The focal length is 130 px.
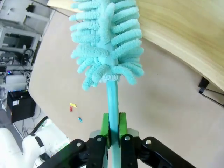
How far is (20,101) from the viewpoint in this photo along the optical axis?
60.08 inches

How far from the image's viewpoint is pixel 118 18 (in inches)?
3.75

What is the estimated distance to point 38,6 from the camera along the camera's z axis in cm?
166.6

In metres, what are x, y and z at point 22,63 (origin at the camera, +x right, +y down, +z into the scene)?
(-1.392, -0.355, 1.611)

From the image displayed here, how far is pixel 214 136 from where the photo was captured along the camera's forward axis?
0.830 feet

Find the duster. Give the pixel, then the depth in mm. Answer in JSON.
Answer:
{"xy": [108, 38], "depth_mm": 96}

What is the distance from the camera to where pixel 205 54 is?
0.131 metres

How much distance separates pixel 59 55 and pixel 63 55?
0.024m

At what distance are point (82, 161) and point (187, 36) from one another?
18.5 cm

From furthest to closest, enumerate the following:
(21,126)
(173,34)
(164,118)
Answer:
(21,126) → (164,118) → (173,34)

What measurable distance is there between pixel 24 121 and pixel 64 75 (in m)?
2.454

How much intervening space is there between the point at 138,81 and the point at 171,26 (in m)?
0.198

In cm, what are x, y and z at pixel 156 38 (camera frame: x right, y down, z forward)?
(5.9, -6.4, 15.5)

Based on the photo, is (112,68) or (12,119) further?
(12,119)

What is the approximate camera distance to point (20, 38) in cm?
166.2

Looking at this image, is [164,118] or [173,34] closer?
[173,34]

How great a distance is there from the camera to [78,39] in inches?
4.07

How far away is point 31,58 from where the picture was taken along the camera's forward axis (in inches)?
65.38
